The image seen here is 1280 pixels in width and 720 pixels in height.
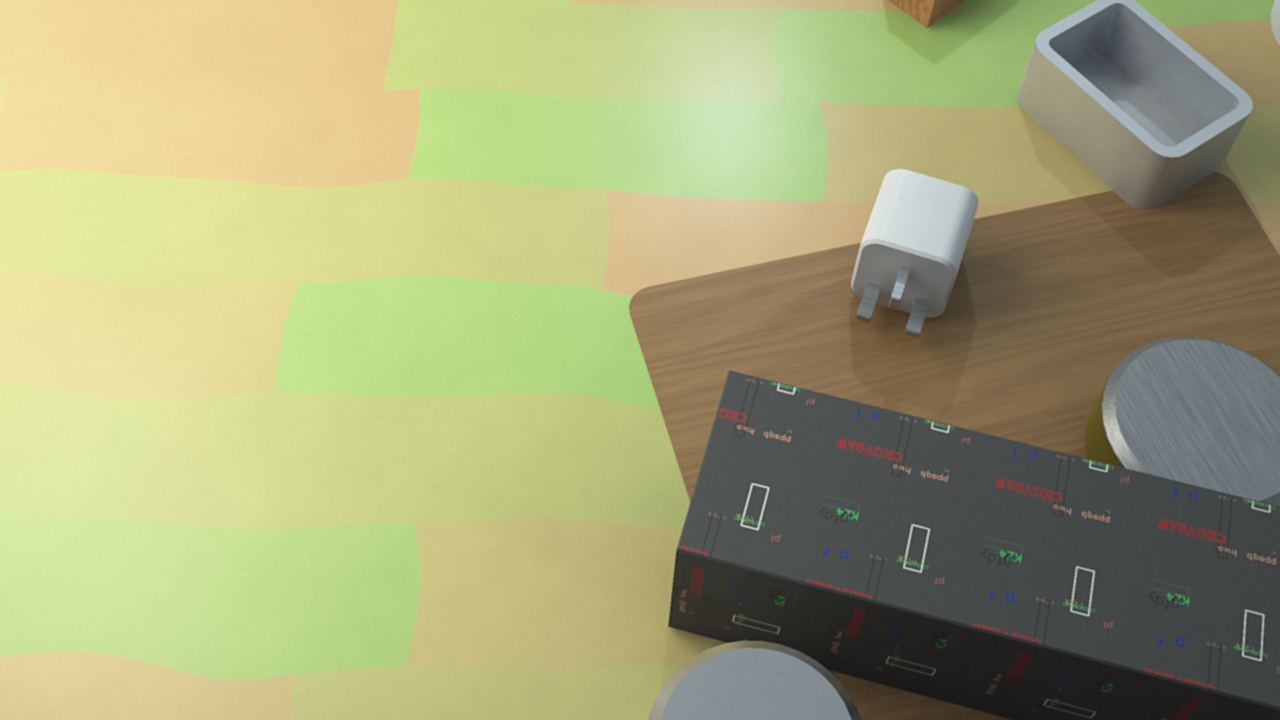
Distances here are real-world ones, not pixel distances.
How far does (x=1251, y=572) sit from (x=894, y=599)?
0.420 feet

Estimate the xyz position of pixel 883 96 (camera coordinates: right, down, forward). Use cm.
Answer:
(12.0, -13.0, 74.5)

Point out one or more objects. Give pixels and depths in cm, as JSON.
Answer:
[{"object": "charger", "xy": [913, 246], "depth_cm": 63.9}]

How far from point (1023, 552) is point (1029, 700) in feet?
0.200

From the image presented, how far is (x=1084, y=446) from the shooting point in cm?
64.0

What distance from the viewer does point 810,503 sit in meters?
0.543

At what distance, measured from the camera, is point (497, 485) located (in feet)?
2.046

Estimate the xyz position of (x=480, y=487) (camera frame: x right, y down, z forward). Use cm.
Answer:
(-6.6, 5.3, 62.3)

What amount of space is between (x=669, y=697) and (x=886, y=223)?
0.271 meters

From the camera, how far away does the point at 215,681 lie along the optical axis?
575 millimetres

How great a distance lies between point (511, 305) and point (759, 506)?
182 mm

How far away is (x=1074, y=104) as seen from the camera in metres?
0.709

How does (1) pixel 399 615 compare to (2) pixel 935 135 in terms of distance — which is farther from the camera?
(2) pixel 935 135

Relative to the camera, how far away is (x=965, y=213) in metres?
0.651

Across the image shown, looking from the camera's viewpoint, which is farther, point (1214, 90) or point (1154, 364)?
point (1214, 90)

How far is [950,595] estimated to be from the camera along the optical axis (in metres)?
0.525

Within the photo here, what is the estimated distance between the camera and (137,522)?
0.610 m

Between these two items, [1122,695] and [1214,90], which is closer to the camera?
[1122,695]
